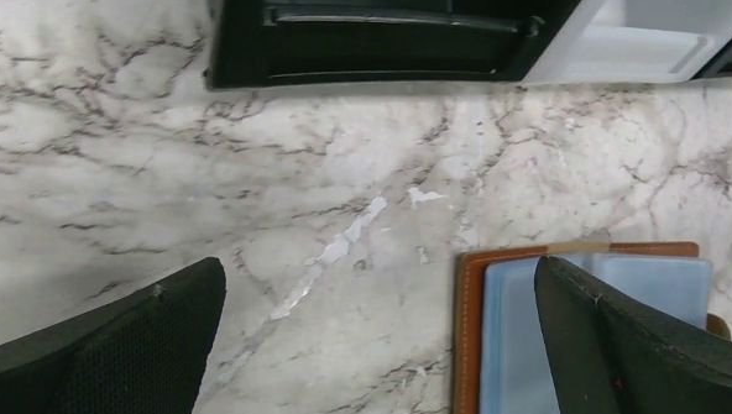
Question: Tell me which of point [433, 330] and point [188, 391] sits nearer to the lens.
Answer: Point [188, 391].

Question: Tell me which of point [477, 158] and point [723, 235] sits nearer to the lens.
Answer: Point [477, 158].

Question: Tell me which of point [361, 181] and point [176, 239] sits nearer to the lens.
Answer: Point [176, 239].

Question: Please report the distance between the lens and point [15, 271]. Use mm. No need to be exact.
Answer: 159 millimeters.

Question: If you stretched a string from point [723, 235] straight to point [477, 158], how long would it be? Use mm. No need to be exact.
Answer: 233 millimeters.

